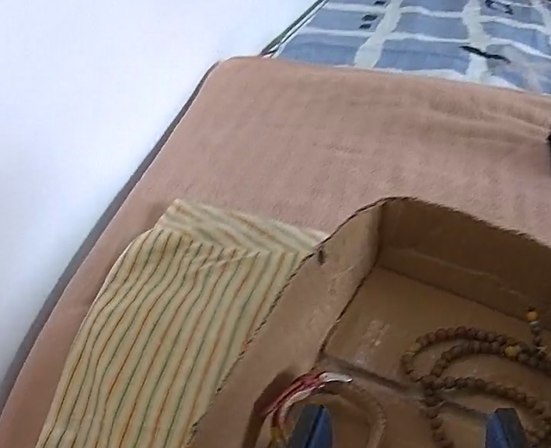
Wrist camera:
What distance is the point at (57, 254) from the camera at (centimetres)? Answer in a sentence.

From the viewpoint of this photo, the point at (57, 254) is 36.8 cm away.

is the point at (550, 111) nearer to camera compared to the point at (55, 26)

no

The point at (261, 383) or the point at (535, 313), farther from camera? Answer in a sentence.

Between the point at (261, 383) and the point at (535, 313), the one lying at greater depth is the point at (535, 313).

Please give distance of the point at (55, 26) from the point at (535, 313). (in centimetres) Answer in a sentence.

The point at (55, 26) and the point at (535, 313) sit about 39.8 cm from each other.

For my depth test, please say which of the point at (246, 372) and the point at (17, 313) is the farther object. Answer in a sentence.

Between the point at (246, 372) and the point at (17, 313), the object deeper in the scene is the point at (17, 313).

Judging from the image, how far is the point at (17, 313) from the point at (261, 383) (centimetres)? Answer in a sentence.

The distance of the point at (17, 313) from the point at (261, 383) is about 21.8 cm.

